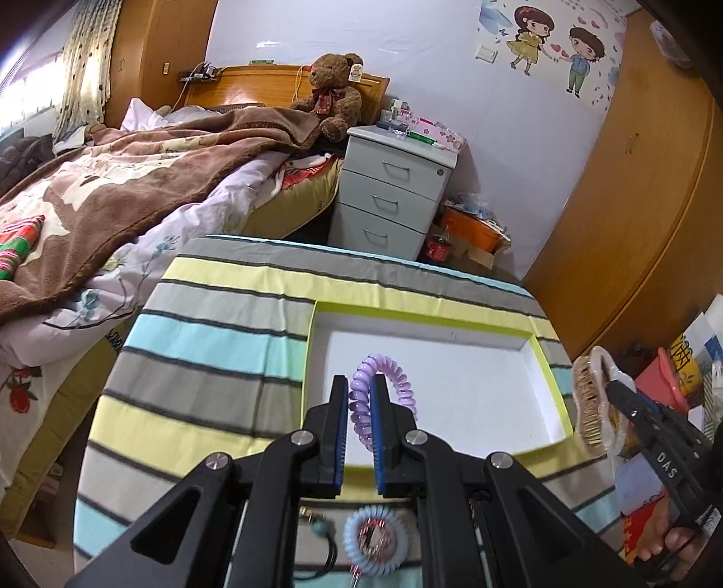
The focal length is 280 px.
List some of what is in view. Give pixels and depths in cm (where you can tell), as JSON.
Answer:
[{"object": "white floor", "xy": [452, 393], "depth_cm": 26.0}, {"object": "bed", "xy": [91, 203]}, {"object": "striped cloth", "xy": [203, 344], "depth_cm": 23.5}, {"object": "purple spiral hair tie", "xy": [397, 380]}, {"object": "light blue spiral hair tie", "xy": [374, 547]}]

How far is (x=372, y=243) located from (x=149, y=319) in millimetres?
977

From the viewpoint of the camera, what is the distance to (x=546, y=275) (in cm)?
109.8

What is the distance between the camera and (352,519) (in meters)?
0.152

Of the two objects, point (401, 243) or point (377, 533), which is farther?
point (401, 243)

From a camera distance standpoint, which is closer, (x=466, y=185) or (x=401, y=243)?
(x=401, y=243)

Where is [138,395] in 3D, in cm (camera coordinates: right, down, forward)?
(-19.0, 7.3, 17.8)

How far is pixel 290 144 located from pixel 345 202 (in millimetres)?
325

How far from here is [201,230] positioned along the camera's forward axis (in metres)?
0.472

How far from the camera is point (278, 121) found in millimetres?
846

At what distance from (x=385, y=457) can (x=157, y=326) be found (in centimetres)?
26.9

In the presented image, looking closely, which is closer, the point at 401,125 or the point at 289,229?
the point at 289,229

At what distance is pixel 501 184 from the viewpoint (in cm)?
116.3

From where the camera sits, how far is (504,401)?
0.265 meters

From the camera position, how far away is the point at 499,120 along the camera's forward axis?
97.6cm

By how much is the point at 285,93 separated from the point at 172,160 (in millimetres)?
880

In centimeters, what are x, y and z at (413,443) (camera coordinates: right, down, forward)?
(1.6, 3.8, 7.3)

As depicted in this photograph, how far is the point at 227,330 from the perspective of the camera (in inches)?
9.96
